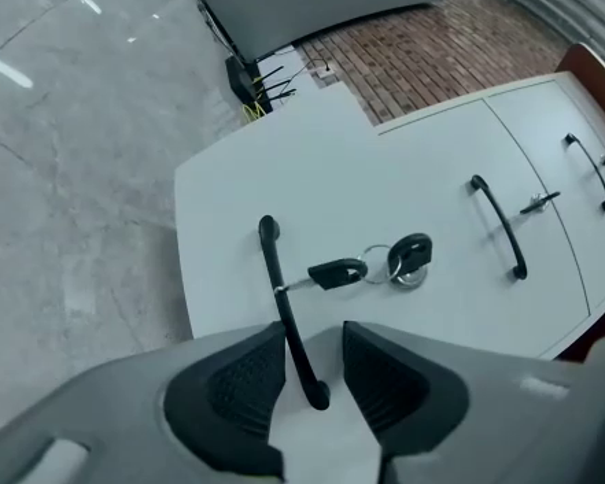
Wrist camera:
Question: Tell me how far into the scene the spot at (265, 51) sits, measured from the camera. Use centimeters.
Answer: roughly 98.2 cm

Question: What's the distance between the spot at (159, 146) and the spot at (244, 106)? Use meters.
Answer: roughly 0.640 m

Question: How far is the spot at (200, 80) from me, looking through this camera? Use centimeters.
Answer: roughly 47.1 cm

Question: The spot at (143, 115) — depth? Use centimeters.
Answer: roughly 25.7 cm

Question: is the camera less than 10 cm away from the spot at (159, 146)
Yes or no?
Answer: no

